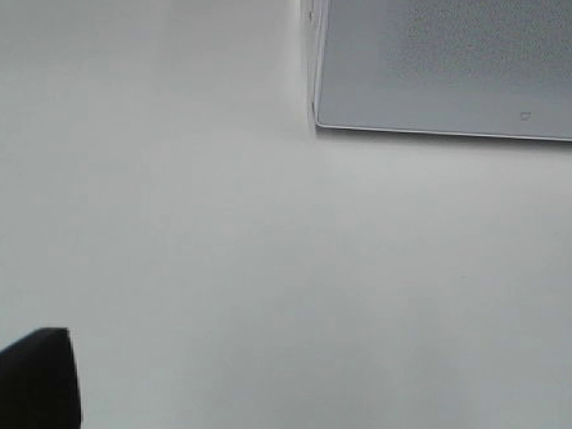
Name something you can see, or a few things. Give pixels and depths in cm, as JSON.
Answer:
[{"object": "white table", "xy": [247, 249], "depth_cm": 44.6}]

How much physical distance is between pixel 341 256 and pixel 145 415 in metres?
0.164

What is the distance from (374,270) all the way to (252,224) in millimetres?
95

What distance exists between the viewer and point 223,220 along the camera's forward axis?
1.520ft

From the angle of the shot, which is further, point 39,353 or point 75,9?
point 75,9

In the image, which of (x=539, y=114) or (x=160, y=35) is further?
(x=160, y=35)

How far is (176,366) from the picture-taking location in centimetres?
38.7

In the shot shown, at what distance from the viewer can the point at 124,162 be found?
1.641ft

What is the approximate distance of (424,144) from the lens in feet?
1.716

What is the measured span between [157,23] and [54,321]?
0.336 meters

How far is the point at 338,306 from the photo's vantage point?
0.417 meters

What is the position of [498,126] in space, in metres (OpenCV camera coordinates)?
(0.175, -0.073, 0.512)

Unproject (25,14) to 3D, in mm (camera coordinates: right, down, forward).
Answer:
(-247, -190, 627)

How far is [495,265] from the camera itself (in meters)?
0.442

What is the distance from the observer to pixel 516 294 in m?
0.426

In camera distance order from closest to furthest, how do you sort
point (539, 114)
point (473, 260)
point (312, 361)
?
point (312, 361), point (473, 260), point (539, 114)

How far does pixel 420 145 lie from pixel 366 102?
0.216 ft

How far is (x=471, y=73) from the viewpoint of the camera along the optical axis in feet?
1.554
